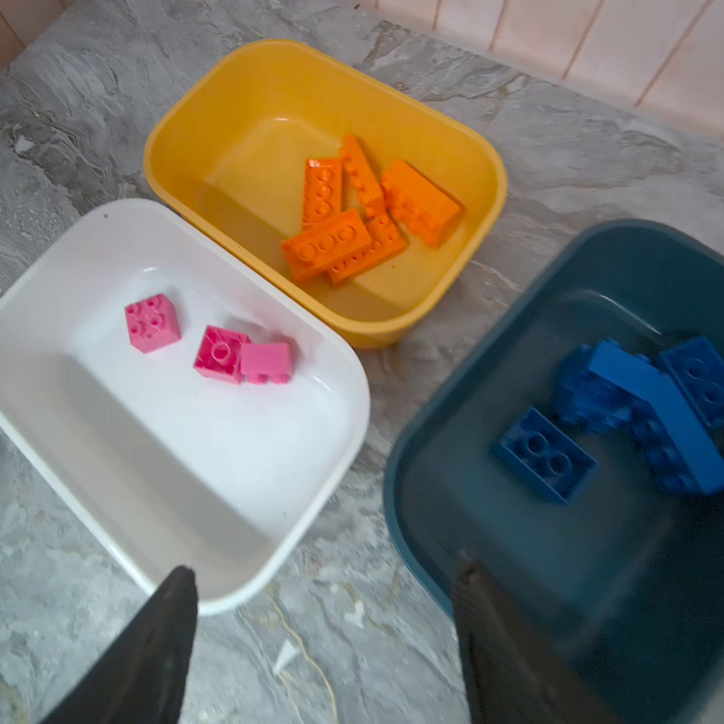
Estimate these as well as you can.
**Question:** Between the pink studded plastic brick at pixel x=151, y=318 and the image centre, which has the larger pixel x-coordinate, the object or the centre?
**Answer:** the centre

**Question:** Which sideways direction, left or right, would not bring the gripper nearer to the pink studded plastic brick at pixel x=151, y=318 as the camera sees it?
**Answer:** right

